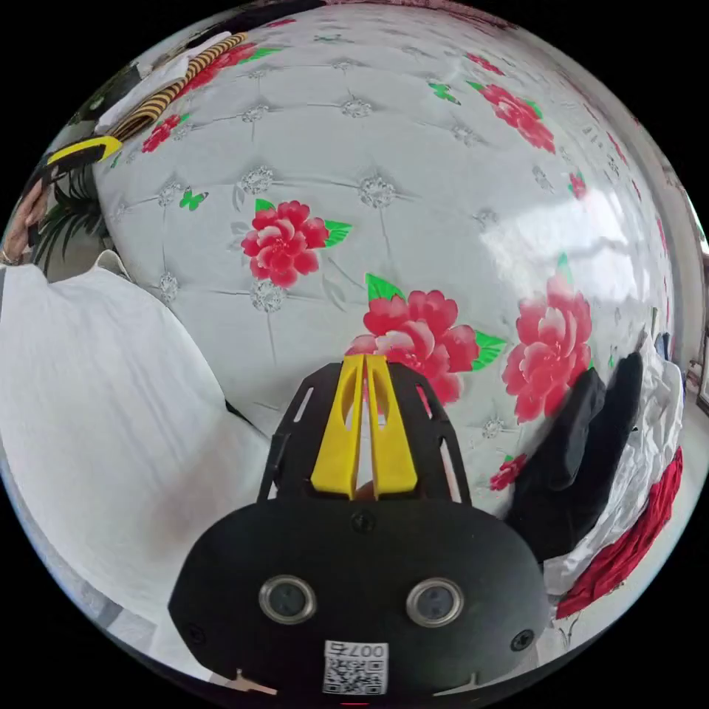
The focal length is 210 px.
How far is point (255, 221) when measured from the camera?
11.7cm

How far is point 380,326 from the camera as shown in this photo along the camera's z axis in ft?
0.450

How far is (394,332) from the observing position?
14.0 cm

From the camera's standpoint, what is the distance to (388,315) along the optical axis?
135mm
